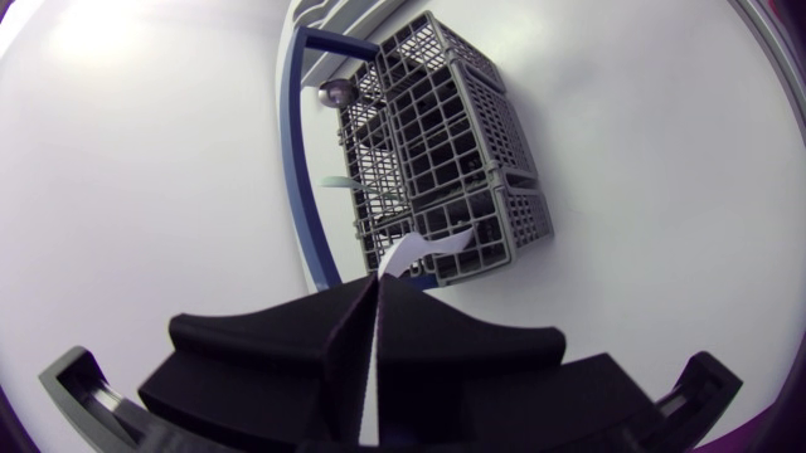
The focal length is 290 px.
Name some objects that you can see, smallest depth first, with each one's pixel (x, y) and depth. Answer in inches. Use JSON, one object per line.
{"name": "gray dishwasher cutlery basket", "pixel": [432, 127], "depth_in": 8.7}
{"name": "light green plastic utensil", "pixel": [328, 181], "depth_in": 9.2}
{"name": "metal spoon", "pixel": [338, 93], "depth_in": 10.2}

